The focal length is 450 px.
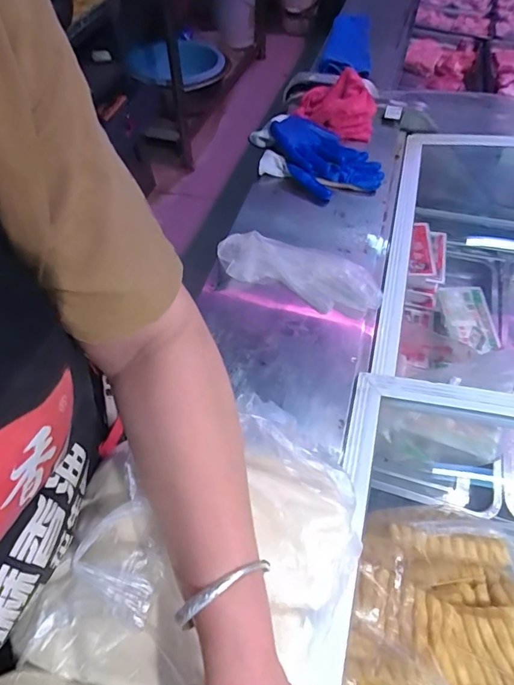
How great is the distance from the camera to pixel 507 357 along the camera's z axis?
0.600 meters

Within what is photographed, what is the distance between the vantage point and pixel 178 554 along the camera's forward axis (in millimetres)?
291

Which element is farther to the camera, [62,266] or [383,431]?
[383,431]

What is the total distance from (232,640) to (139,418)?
0.472ft

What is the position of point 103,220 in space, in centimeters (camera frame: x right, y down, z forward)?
(-7.8, -6.2, 23.1)

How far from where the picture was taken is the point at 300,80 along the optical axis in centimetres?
97.5

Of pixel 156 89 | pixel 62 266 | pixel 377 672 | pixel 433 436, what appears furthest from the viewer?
pixel 156 89

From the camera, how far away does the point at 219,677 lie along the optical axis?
0.258m

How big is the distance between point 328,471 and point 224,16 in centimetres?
265.4

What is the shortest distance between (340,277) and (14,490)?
1.664ft

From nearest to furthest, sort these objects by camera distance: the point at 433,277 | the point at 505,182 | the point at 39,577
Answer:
the point at 39,577, the point at 433,277, the point at 505,182

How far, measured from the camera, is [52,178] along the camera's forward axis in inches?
7.66

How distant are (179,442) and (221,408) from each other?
0.039 m

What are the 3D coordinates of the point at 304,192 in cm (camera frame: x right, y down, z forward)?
(8.2, -25.7, 77.7)

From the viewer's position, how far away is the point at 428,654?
1.549ft

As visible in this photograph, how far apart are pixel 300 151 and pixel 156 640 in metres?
0.734

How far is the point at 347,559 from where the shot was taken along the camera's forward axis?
37.4cm

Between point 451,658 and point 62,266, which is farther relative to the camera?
point 451,658

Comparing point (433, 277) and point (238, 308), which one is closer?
point (238, 308)

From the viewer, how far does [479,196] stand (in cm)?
104.7

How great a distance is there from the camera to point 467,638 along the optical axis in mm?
497

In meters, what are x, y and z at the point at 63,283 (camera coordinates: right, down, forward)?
(-0.099, -0.030, 0.232)

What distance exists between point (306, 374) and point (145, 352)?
294 millimetres
